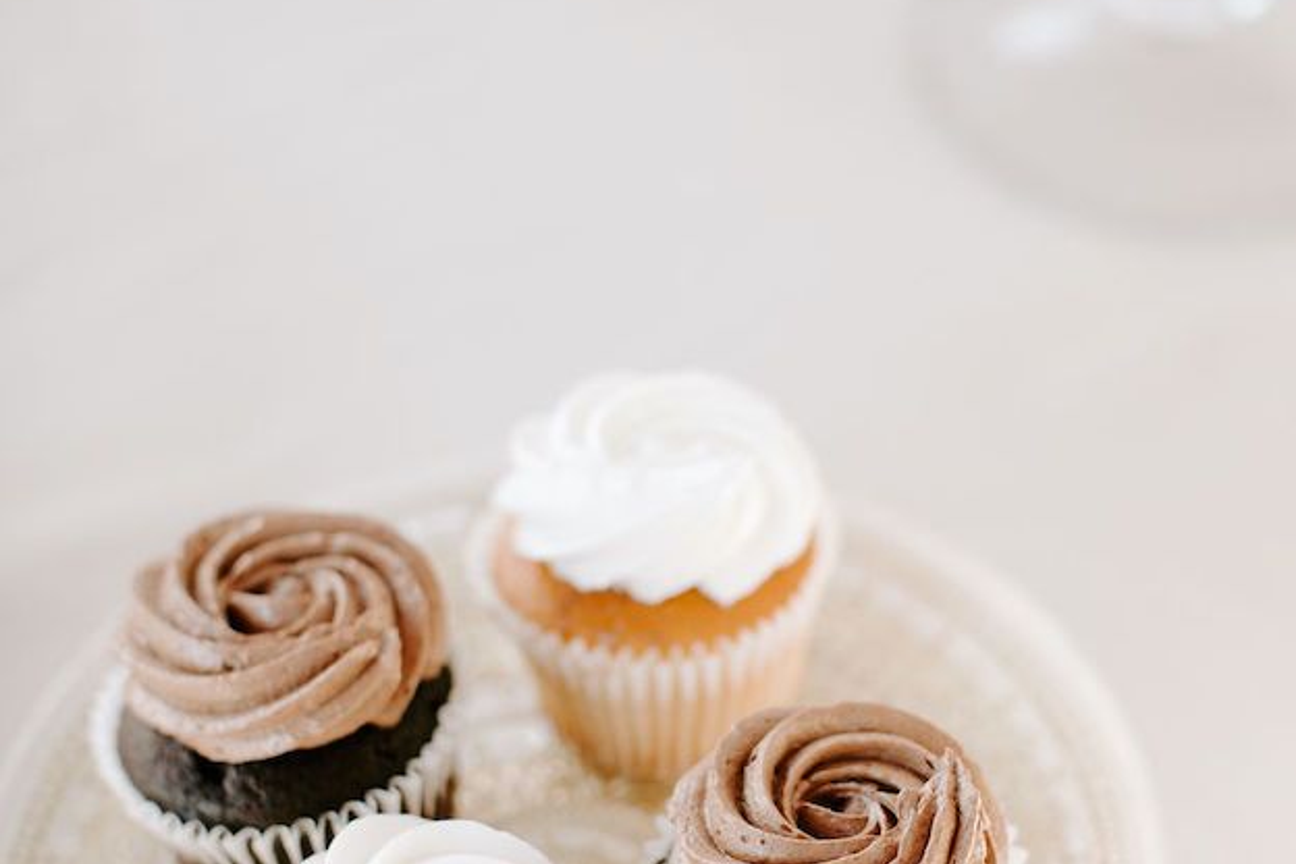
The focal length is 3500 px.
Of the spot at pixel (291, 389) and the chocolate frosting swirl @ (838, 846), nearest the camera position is the chocolate frosting swirl @ (838, 846).
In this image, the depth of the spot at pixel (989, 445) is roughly thirty-three inches.
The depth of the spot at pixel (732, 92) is thirty-seven inches.
